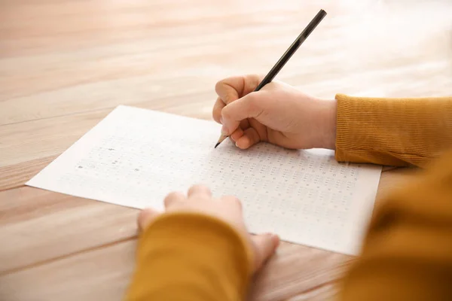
> What's the real length of the pencil @ column 287, row 56, longest dimension, in millimeters?
It comes to about 166 mm.
> how long is the white paper actually, not in the image
Report lengths in millimeters.
That's around 275 mm.
> The white paper @ column 228, row 169 and the pencil @ column 287, row 56: distance, in millimeters?
I'd say 129 mm.
> Need depth of the white paper from the camera. Report lengths in millimeters.
Estimated at 686 mm.
> Jaw opening for the pencil @ column 287, row 56, in millimeters?
That'd be about 7 mm.
